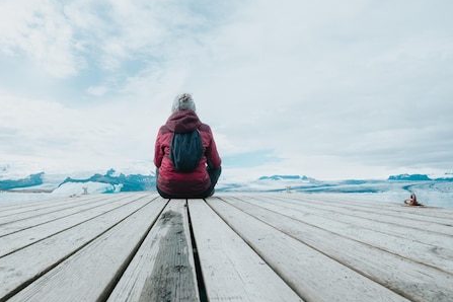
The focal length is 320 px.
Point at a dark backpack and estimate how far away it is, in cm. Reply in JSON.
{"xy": [186, 151], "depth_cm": 266.4}
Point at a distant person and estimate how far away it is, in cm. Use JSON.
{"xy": [185, 154], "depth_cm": 266.8}
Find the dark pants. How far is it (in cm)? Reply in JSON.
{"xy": [207, 193], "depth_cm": 294.5}
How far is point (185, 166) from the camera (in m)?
2.729
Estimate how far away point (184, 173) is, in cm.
278.8
